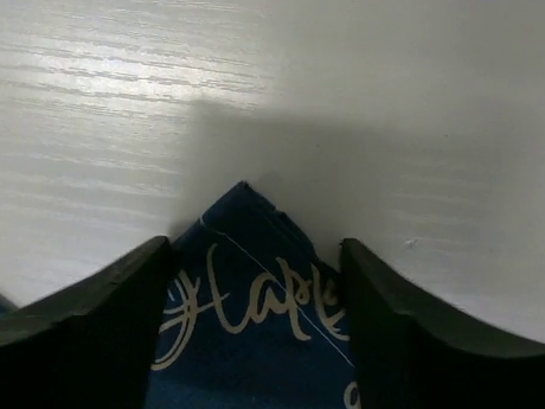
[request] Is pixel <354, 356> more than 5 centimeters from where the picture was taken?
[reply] Yes
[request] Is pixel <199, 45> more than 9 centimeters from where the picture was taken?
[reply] Yes
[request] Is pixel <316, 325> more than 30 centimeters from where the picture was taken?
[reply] No
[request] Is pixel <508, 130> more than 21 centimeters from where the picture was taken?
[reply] No
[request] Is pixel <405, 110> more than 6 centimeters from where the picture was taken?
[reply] Yes
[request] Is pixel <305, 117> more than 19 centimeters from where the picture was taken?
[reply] No
